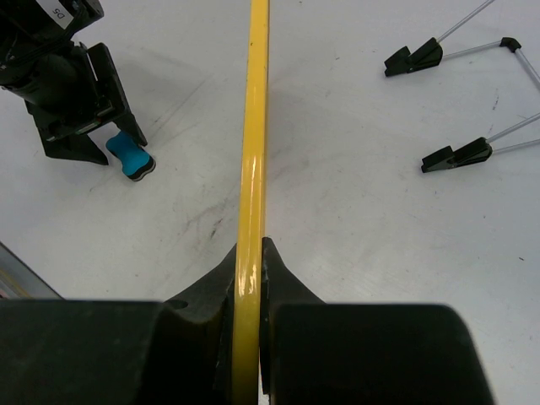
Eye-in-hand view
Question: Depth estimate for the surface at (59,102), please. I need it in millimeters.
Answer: About 329 mm.

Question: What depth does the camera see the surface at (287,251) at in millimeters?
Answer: Roughly 365 mm from the viewpoint.

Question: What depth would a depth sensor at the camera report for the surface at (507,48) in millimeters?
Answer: 423 mm or so.

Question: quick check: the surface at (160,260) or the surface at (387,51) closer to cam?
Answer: Closer: the surface at (160,260)

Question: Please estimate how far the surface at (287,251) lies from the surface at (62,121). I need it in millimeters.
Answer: About 272 mm.

